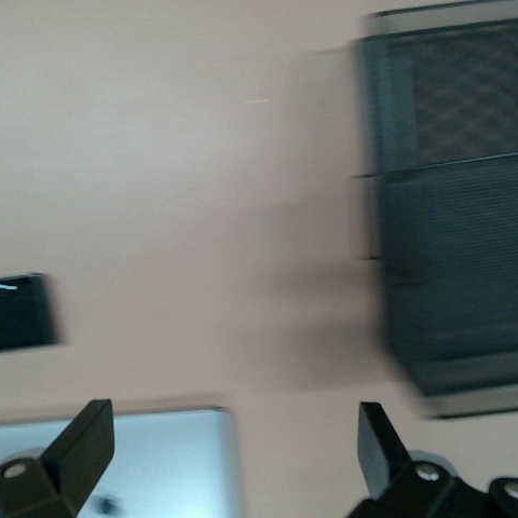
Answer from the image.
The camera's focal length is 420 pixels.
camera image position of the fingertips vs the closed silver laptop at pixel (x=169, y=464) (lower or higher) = higher
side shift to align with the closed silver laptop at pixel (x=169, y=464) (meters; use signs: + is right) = -0.101
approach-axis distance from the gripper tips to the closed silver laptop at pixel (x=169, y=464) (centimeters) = 30.6
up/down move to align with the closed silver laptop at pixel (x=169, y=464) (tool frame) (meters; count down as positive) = 0.219
